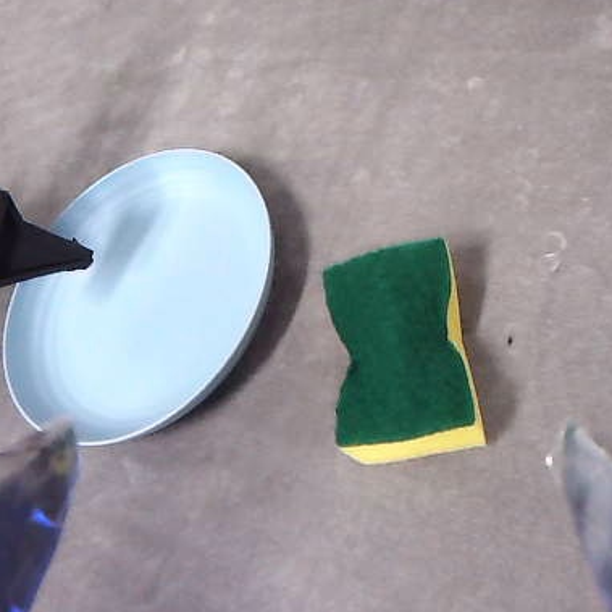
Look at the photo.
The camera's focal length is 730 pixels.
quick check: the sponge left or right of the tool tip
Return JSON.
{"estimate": "right"}
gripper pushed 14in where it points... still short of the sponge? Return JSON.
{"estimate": false}
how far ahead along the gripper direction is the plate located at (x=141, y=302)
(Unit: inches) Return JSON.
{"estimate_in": 12.8}
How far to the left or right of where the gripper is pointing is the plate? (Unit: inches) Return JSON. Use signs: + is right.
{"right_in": -4.6}
